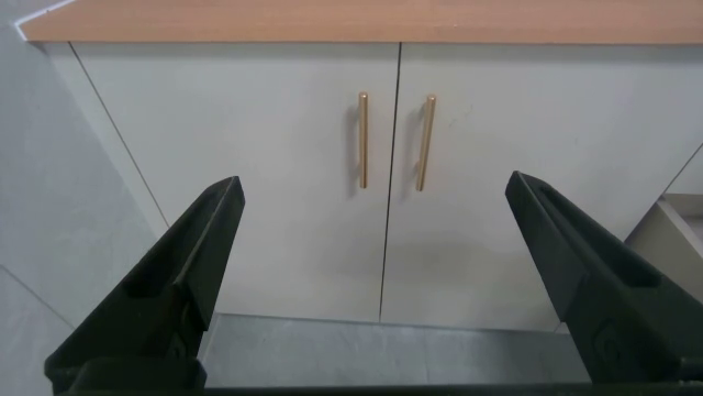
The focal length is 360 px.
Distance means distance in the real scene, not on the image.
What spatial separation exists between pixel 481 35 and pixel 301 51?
0.633 ft

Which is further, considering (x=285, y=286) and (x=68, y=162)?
(x=285, y=286)

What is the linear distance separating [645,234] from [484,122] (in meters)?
0.387

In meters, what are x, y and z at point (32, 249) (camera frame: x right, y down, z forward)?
(-0.387, 0.061, 0.422)

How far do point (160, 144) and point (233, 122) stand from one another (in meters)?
0.126

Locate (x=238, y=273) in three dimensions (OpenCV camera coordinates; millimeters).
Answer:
(-229, 150, 721)

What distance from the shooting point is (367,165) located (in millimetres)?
489

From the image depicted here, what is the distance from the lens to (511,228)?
0.591m

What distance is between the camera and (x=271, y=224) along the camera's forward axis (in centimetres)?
61.8

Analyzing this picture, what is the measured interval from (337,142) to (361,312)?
46.4cm

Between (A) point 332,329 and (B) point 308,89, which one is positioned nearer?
(B) point 308,89

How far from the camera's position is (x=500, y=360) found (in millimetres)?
860

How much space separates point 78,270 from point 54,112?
0.214 metres

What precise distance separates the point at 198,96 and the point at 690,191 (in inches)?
28.04

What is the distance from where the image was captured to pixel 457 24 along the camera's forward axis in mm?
362

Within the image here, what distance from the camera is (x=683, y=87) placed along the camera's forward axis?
1.333 feet

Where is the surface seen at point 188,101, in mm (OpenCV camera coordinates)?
(-210, -126, 456)

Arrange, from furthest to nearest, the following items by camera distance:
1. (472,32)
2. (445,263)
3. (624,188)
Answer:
1. (445,263)
2. (624,188)
3. (472,32)

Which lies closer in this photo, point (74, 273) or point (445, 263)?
point (74, 273)

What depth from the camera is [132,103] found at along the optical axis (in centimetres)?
46.5

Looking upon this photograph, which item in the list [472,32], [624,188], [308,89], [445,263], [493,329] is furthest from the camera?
[493,329]

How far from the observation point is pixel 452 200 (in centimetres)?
55.4

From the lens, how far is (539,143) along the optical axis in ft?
1.547
